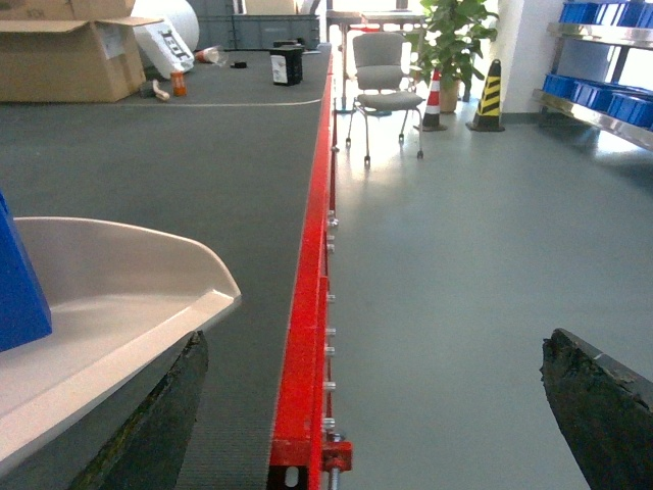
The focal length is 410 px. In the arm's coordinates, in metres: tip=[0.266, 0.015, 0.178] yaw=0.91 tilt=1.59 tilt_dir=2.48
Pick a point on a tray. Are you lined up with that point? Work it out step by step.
Tray: at (122, 305)
Where the gripper would land, going straight down: below the picture
Error right in the picture ~ -0.145 m
Error up in the picture ~ 0.126 m
Picture right, in the arm's axes = (cos(yaw), sin(yaw)) = (cos(0.91), sin(0.91)) = (0.614, 0.790)
Picture up, in the arm's axes = (-sin(yaw), cos(yaw)) = (-0.790, 0.614)
Move = error right * picture right + error up * picture up = -0.145 * (0.614, 0.790) + 0.126 * (-0.790, 0.614) = (-0.189, -0.037) m
New position = tip + move = (0.266, 0.015) + (-0.189, -0.037) = (0.077, -0.022) m
Length of the move = sqrt((-0.189)**2 + (-0.037)**2) = 0.193 m
Lined up (within 0.02 m)? 0.193 >= 0.02, so no
